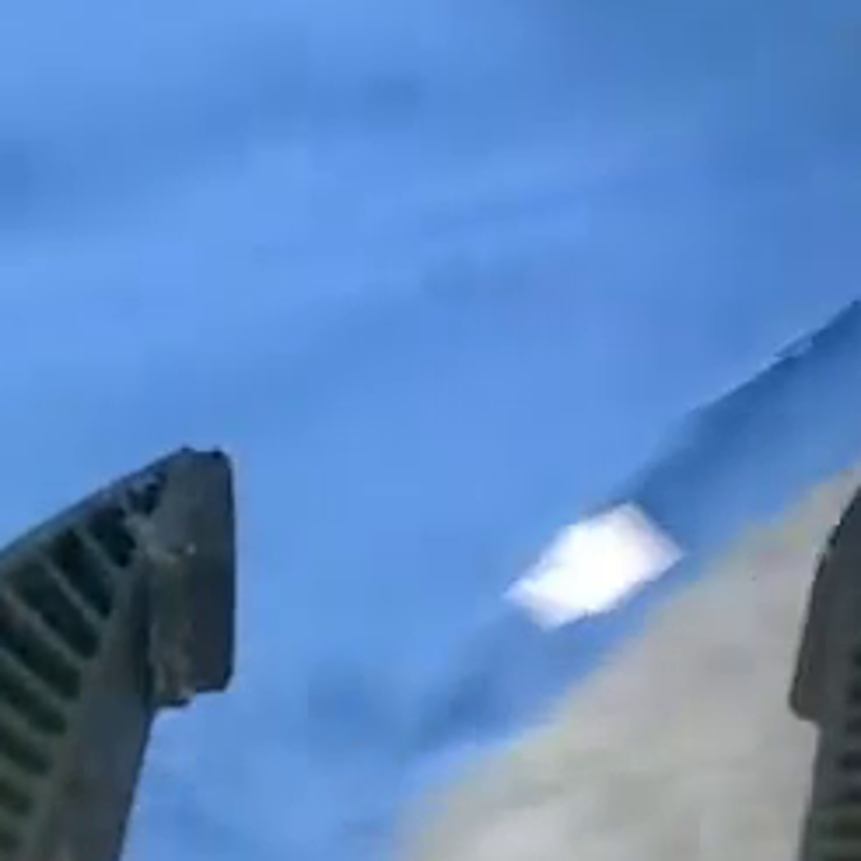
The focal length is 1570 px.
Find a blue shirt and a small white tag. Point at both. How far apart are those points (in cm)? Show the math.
Blue shirt: at (201, 106), depth ≈ 20.9 cm
Small white tag: at (596, 565), depth ≈ 22.0 cm
Offset in the image plane ≈ 8.3 cm
Depth offset = 22.0 − 20.9 = 1.1 cm
Total distance = √(offset in the image plane² + depth offset²) = √(8.3² + 1.1²) = 8.4 cm
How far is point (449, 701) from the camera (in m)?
0.23
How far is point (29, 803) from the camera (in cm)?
9.3
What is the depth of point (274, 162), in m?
0.21
